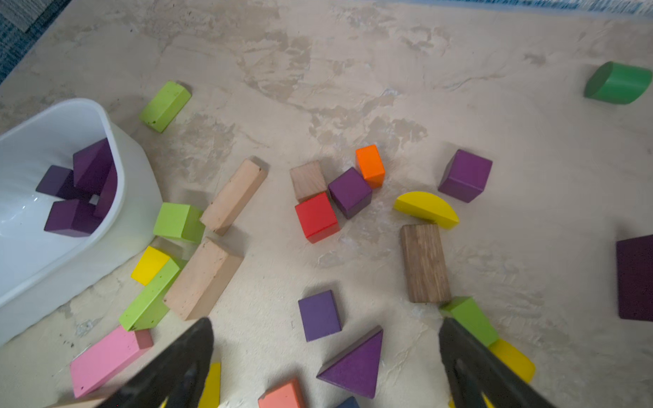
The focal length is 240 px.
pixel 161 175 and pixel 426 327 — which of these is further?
pixel 161 175

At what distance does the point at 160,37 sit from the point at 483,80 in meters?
0.452

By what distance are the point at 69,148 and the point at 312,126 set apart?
0.913 feet

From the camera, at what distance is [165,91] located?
30.0 centimetres

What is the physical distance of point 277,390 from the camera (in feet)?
0.606

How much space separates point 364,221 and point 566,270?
0.554 ft

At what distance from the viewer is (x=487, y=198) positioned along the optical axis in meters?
0.223

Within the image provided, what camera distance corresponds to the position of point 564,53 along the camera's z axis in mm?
261

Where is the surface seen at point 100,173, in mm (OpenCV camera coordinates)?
(-253, -32, 266)

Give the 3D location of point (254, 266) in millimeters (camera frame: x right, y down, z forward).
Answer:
(-69, 56, 232)

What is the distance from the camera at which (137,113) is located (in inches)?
12.42

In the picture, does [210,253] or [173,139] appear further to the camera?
[173,139]

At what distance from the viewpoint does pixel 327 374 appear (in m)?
0.172

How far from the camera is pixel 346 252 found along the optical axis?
0.736 ft

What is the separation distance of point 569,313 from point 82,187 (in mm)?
471

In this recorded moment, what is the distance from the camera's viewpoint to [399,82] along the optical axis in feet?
0.907

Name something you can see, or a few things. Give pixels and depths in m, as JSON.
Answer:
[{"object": "purple cube", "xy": [319, 316], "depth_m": 0.197}, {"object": "purple wedge", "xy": [355, 365], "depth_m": 0.171}]

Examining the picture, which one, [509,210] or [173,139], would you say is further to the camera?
[173,139]
